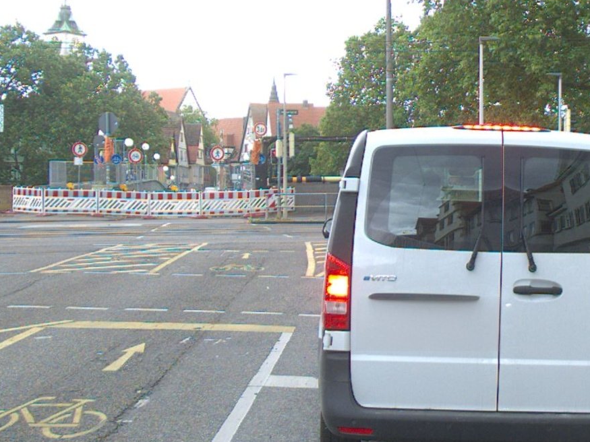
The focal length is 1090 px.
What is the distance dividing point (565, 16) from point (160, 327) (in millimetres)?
32063

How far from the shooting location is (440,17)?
141 ft

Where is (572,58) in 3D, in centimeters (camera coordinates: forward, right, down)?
(4077, 1057, -593)

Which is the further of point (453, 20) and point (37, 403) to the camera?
point (453, 20)

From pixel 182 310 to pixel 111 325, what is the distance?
1.49m

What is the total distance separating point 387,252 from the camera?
5.43 meters

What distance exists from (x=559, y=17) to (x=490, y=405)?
1762 inches

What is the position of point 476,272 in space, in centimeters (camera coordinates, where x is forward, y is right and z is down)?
(535, 90, 24)

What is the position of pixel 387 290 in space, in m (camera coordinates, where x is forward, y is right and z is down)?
(5.41, 0.46, 0.33)

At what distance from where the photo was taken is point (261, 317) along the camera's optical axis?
1299 cm

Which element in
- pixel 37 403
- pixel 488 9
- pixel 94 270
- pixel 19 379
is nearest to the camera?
pixel 37 403

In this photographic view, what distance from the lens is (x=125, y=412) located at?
309 inches

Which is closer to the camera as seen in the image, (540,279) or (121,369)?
(540,279)

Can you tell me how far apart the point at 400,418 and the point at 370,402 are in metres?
0.20

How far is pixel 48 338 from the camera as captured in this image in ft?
37.0

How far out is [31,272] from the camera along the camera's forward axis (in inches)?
747

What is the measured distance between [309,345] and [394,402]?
220 inches

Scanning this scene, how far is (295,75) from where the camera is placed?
40.5 m

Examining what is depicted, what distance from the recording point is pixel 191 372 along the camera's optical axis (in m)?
9.44

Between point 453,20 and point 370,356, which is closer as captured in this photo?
point 370,356

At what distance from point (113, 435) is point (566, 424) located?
315 centimetres

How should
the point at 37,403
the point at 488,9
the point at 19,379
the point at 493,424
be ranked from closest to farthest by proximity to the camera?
the point at 493,424 → the point at 37,403 → the point at 19,379 → the point at 488,9

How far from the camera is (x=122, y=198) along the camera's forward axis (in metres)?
47.1
